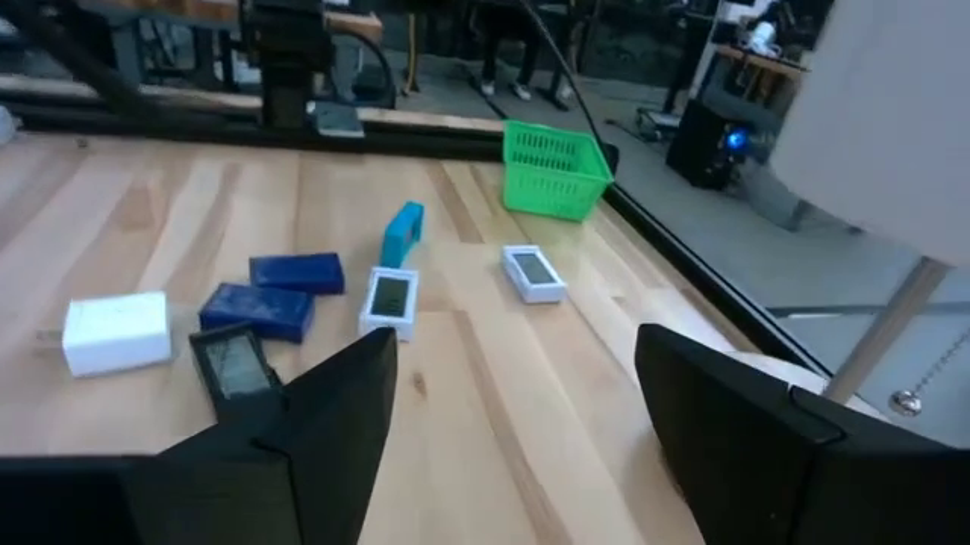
The side-to-side move that centers the gripper on the white charger block at pixel (115, 339) is 20.2 cm to the left.
The left/right displacement of the green basket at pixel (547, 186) relative to the tool tip is 5.7 cm to the right.
The forward distance from the fingertips along the approach axis to the green basket is 41.1 cm.
